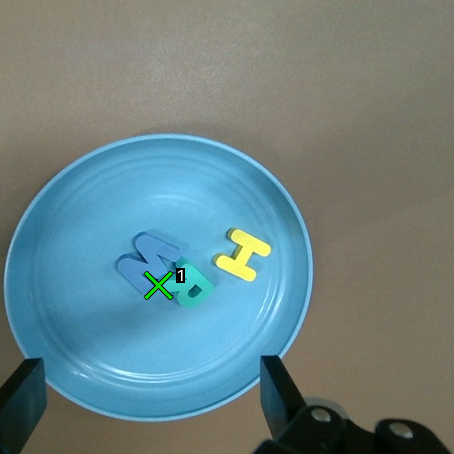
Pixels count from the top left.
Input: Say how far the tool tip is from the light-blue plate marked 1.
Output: About 0.092 m
